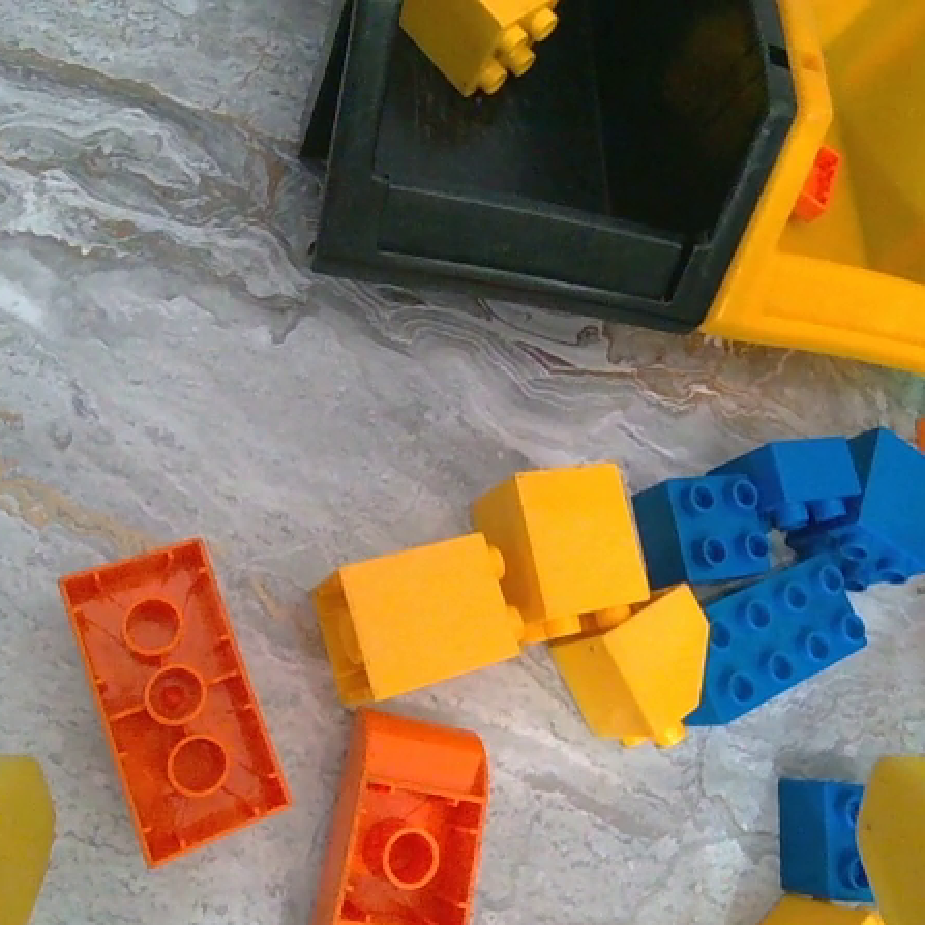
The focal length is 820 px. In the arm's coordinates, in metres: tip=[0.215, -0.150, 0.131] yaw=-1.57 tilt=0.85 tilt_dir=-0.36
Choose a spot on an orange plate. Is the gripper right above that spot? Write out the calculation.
Orange plate: pixel (195, 756)
Spot straight below the gripper: (292, 789)
Gap right in the image ≈ -0.021 m
Gap up in the image ≈ 0.007 m
Image right, in the arm's axes = (cos(yaw), sin(yaw)) = (cos(-1.57), sin(-1.57)) = (0.001, -1.000)
Image up, in the arm's axes = (-sin(yaw), cos(yaw)) = (1.000, 0.001)
Move = gap right × image right + gap up × image up = -0.021 × (0.001, -1.000) + 0.007 × (1.000, 0.001) = (0.007, 0.021) m
New position = tip + move = (0.215, -0.150) + (0.007, 0.021) = (0.222, -0.129) m
Distance to move = √(0.007² + 0.021²) = 0.022 m
Lined up (within 0.02 m)? 0.022 ≥ 0.02, so no
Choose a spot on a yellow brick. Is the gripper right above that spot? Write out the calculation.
Yellow brick: pixel (412, 619)
Spot straight below the gripper: (292, 789)
Gap right in the image ≈ 0.024 m
Gap up in the image ≈ 0.038 m
Image right, in the arm's axes = (cos(yaw), sin(yaw)) = (cos(-1.57), sin(-1.57)) = (0.001, -1.000)
Image up, in the arm's axes = (-sin(yaw), cos(yaw)) = (1.000, 0.001)
Move = gap right × image right + gap up × image up = 0.024 × (0.001, -1.000) + 0.038 × (1.000, 0.001) = (0.038, -0.024) m
New position = tip + move = (0.215, -0.150) + (0.038, -0.024) = (0.253, -0.174) m
Distance to move = √(0.038² + (-0.024)²) = 0.045 m
Lined up (within 0.02 m)? 0.045 ≥ 0.02, so no
